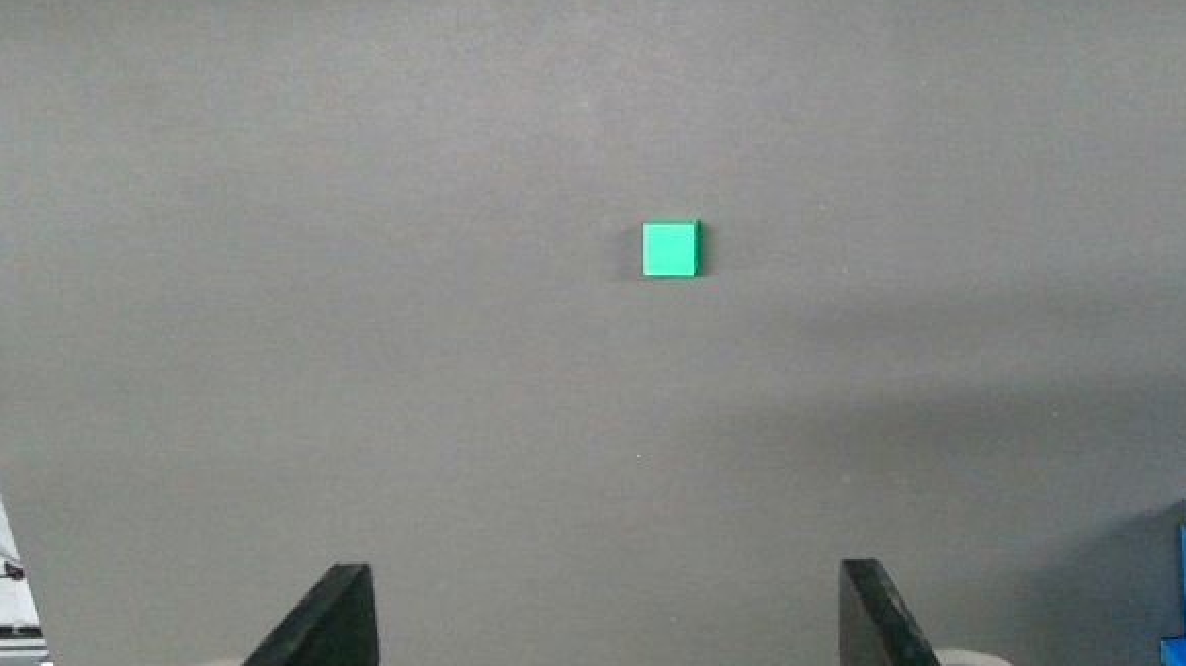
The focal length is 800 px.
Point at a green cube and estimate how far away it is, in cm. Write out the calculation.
Location: (668, 238)
Endpoints: (671, 220), (671, 275)
Span in the image = 275 - 220 = 55 px
Real span ≈ 3.8 cm
Depth = focal length × real span / span in the image = 800 × 3.8 / 55 = 55.3 cm
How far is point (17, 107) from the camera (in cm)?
60.7
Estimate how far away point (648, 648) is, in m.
0.653
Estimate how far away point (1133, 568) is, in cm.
59.1
